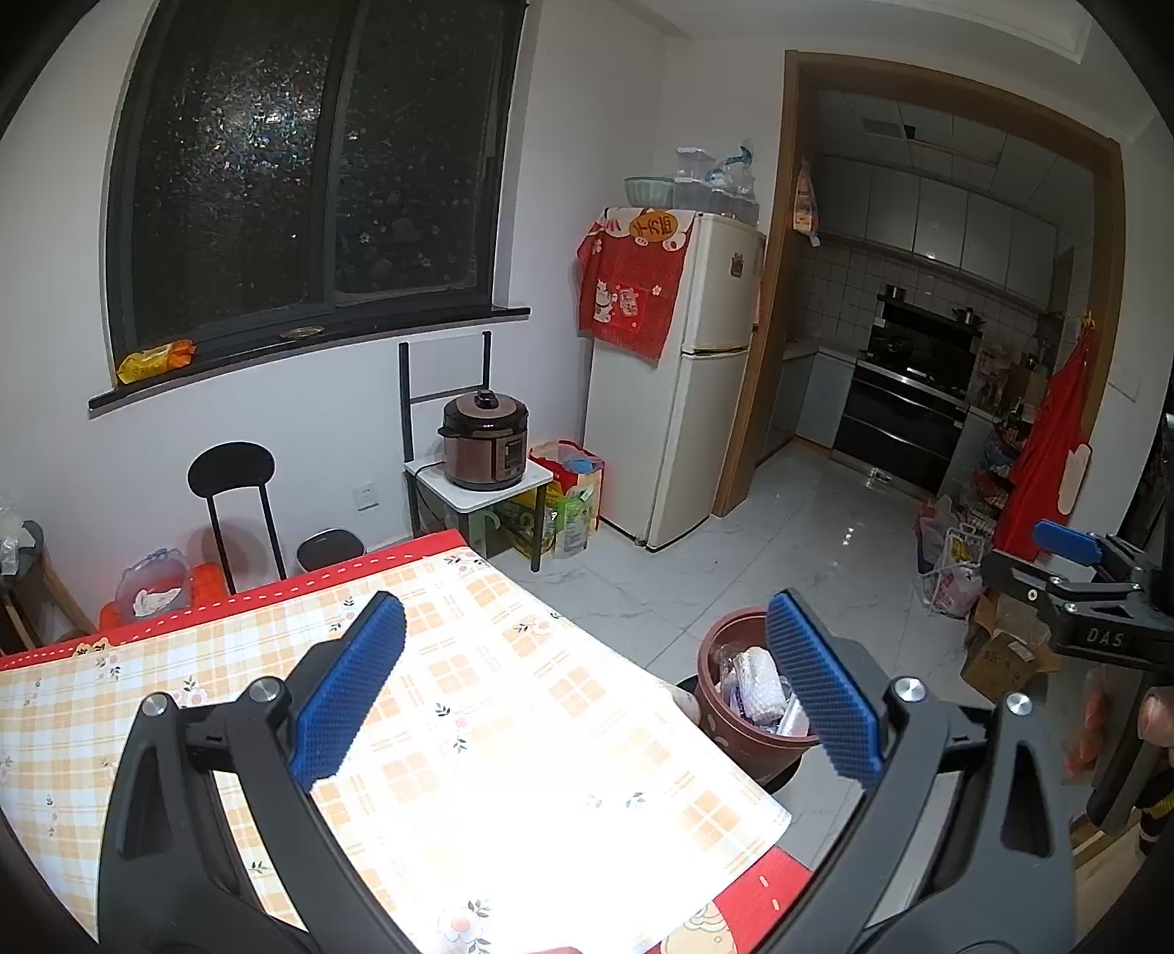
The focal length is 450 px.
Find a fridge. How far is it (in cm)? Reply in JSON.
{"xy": [658, 422], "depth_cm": 170.9}
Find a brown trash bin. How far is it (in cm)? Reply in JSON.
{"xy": [760, 753], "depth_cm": 48.2}
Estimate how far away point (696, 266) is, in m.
1.396
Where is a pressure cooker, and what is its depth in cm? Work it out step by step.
Position in the image: (483, 432)
Edge pixels: (481, 489), (484, 390)
Size in pixels = sqrt((484 - 481)**2 + (489 - 390)**2) = 99 px
True size ~ 31.7 cm
Depth = focal length * true size / size in pixels = 450 * 31.7 / 99 = 144.1 cm
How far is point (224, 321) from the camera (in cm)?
96.8
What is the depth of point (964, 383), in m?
2.481
